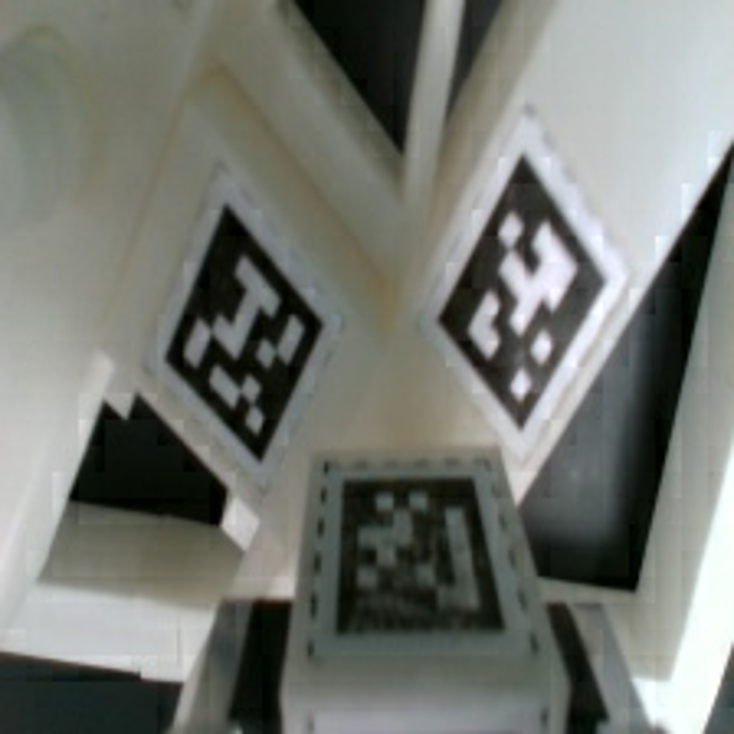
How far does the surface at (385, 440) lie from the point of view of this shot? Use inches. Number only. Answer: 3.9
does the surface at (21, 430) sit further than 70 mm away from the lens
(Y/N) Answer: Y.
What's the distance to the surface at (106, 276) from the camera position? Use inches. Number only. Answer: 3.6
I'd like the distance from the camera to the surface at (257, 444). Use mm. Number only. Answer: 99
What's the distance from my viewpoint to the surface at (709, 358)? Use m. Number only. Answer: 0.186
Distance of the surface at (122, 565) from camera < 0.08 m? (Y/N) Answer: N.
